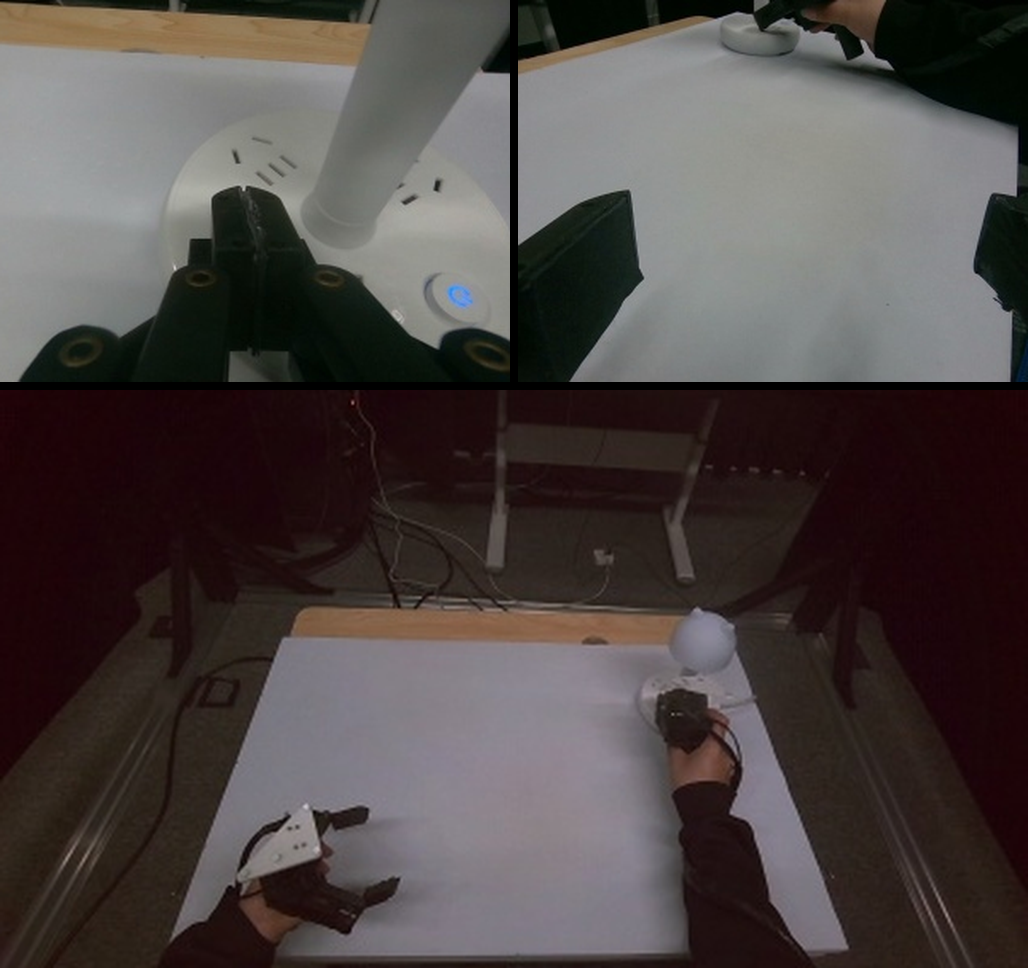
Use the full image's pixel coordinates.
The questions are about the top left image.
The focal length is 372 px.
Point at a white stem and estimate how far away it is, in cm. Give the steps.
Location: (398, 106)
Edges: (357, 71), (437, 127)
Apparent size = sqrt((437 - 357)^2 + (127 - 71)^2) = 98 px
Physical size: about 2.2 cm
Depth = focal length * physical size / apparent size = 372 * 2.2 / 98 = 8.4 cm
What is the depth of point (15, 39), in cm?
28.4
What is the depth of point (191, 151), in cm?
18.8
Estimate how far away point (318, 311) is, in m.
0.063
